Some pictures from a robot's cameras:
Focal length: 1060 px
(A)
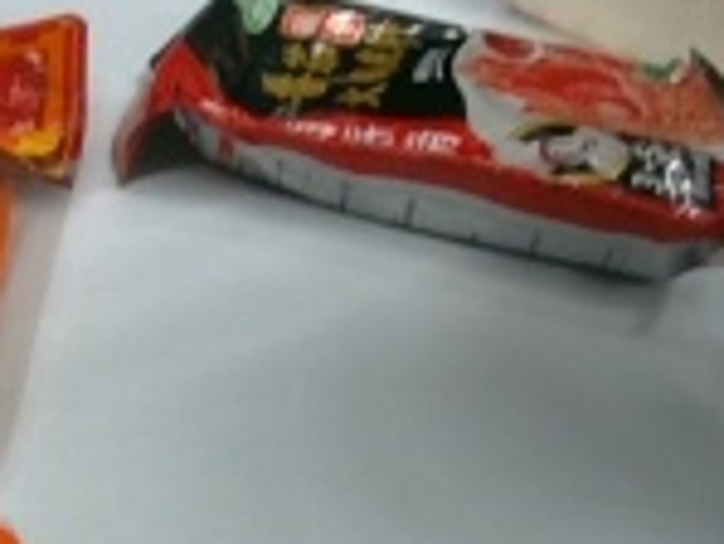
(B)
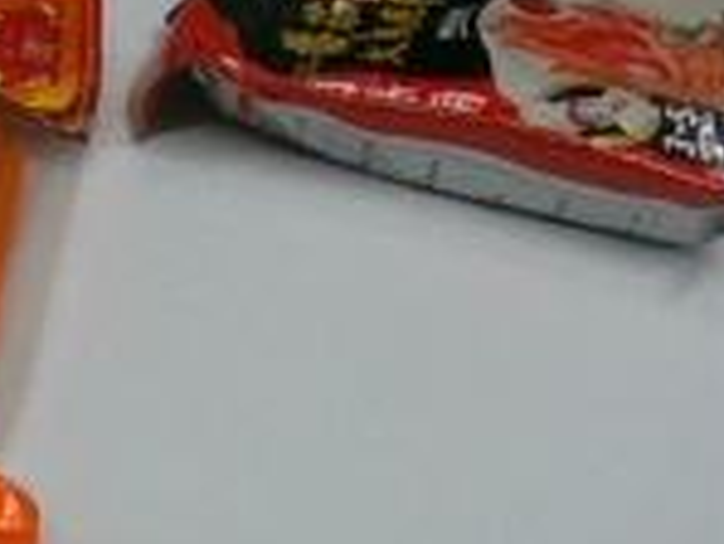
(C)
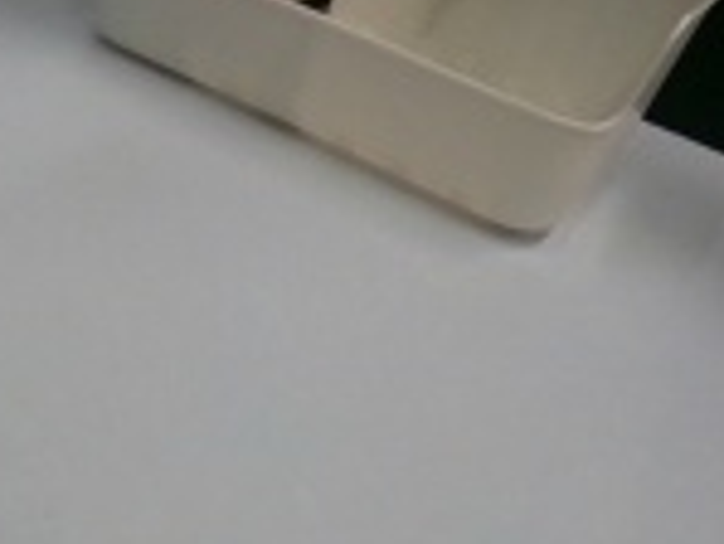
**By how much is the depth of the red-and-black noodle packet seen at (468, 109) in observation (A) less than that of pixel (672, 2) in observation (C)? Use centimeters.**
9.9 cm

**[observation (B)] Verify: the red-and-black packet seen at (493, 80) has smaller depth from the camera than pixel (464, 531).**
no

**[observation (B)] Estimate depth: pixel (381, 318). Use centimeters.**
28.0 cm

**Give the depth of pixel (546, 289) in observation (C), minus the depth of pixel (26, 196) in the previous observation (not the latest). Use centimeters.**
8.4 cm

